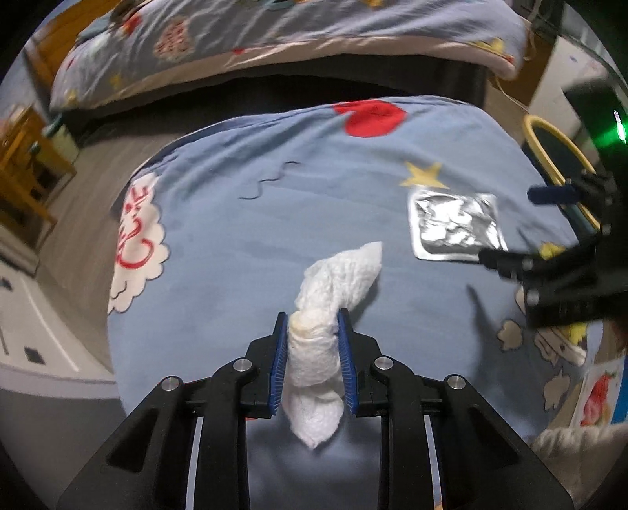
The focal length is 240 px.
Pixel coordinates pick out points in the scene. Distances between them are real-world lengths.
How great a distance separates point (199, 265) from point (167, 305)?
4.1 cm

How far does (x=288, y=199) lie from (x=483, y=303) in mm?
183

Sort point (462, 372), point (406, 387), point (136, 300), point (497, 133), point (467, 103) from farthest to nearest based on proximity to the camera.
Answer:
point (467, 103) > point (497, 133) > point (136, 300) > point (462, 372) > point (406, 387)

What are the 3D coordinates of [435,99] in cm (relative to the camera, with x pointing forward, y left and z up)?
(25.9, -17.4, 23.0)

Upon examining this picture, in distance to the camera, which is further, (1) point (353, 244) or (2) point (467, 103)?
(2) point (467, 103)

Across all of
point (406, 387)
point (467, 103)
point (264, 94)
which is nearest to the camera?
point (406, 387)

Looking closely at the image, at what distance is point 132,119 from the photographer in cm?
71.6

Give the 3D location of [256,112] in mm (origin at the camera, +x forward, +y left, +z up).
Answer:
(621, 175, 446)

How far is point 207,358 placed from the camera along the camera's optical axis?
0.144 meters

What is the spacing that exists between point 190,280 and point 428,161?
0.245 meters

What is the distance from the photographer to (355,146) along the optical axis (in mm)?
218

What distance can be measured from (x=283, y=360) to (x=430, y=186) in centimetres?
19.2

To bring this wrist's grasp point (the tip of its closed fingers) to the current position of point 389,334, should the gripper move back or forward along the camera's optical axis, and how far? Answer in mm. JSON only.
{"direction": "forward", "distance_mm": 23}

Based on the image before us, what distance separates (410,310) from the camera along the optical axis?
160 mm

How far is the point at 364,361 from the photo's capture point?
0.079m

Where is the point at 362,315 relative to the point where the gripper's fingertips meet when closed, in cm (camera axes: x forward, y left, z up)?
(2.9, -3.3, -0.3)

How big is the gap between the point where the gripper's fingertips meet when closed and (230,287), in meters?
0.072

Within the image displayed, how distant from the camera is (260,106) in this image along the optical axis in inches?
24.95

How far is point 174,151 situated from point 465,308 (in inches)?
12.71

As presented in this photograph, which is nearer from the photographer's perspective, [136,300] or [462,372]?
[462,372]

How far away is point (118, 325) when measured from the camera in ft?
0.491

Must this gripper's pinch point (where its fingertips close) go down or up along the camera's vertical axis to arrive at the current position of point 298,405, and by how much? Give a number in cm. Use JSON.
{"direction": "down", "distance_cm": 4.5}

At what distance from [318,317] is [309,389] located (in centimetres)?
4.2

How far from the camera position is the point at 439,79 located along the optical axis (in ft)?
1.142

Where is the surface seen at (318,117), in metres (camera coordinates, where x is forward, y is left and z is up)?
(0.224, -0.005, 0.151)

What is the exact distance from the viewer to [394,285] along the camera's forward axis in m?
0.168

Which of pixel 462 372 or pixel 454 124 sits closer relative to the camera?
pixel 462 372
